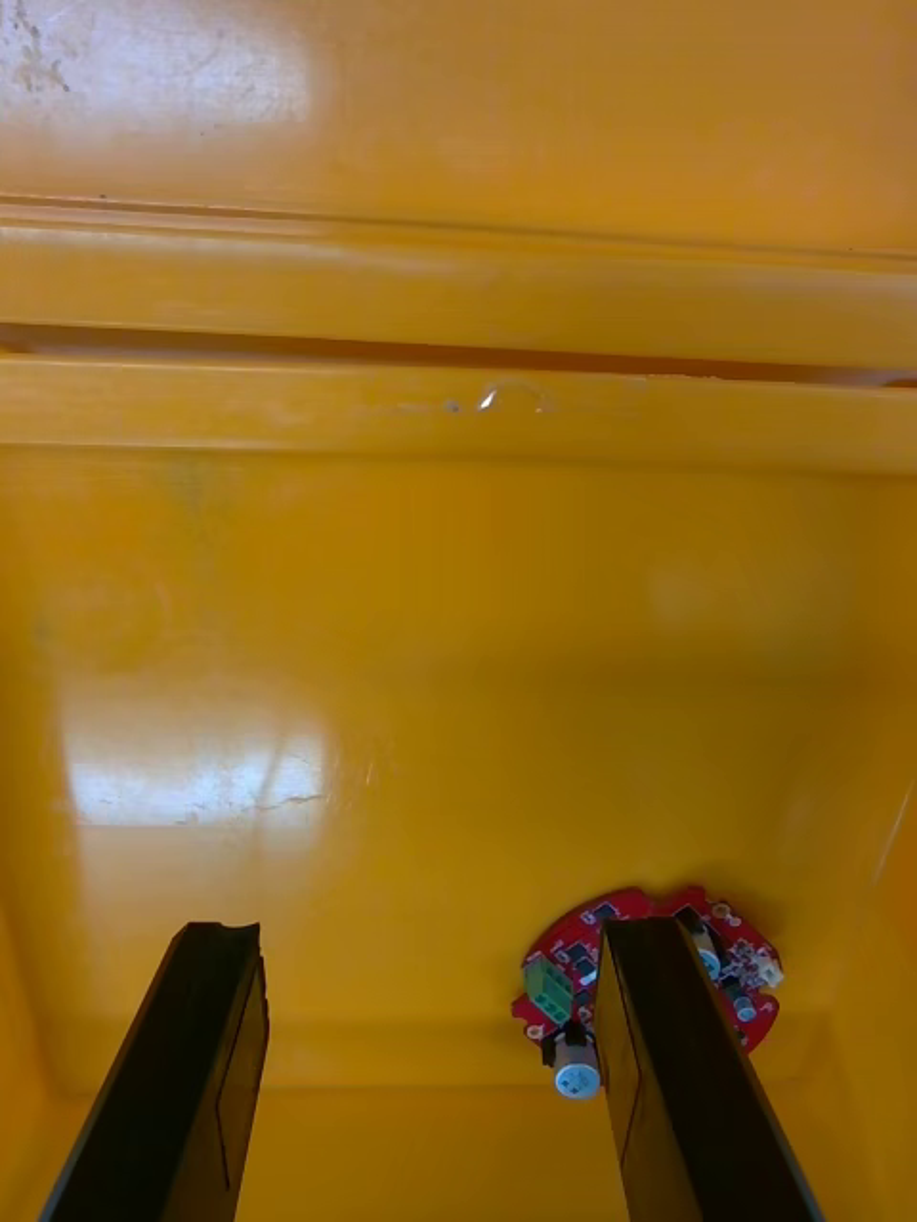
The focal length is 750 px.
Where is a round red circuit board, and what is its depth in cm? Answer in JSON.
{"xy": [574, 944], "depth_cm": 26.0}
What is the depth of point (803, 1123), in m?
0.289
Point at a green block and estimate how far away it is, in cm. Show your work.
Position in the image: (543, 982)
Opposite edges: (534, 1004), (564, 974)
Span in pixels = √((564 - 534)² + (1004 - 974)²) = 42 px
Real span ≈ 1.5 cm
Distance from the camera = focal length · real span / span in pixels = 750 · 1.5 / 42 = 26.8 cm
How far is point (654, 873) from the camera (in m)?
0.253
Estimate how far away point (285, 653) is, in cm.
21.4
